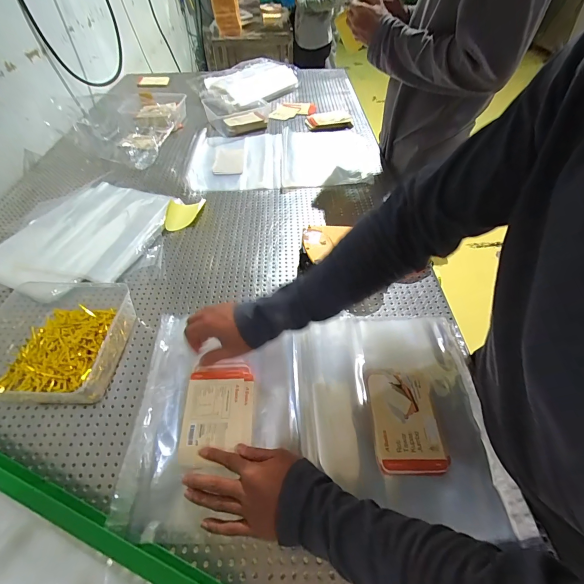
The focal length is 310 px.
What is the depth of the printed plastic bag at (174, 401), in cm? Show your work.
Edge pixels: (185, 319), (125, 537)
Real span ≈ 33.3 cm
Apparent span = sqrt((185 - 125)^2 + (537 - 319)^2) = 226 px
Depth = focal length * real span / apparent span = 310 * 33.3 / 226 = 45.7 cm
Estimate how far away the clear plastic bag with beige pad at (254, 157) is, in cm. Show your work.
Edge pixels: (188, 165), (281, 164)
Real span ≈ 28.7 cm
Apparent span = sqrt((281 - 188)^2 + (165 - 164)^2) = 93 px
Depth = focal length * real span / apparent span = 310 * 28.7 / 93 = 95.7 cm
